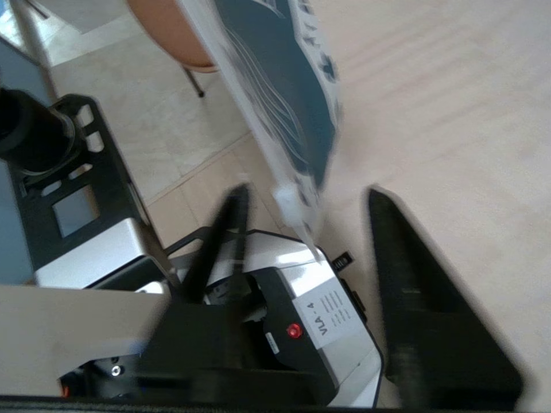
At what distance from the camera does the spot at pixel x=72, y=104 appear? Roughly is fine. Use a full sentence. The camera is separated from the spot at pixel x=72, y=104 by 54 centimeters.
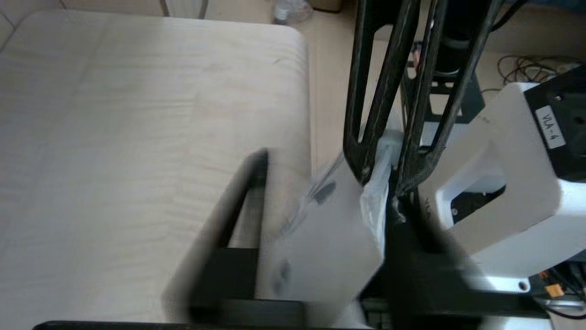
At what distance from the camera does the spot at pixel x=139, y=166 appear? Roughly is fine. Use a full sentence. The camera is separated from the spot at pixel x=139, y=166 by 29 centimeters.
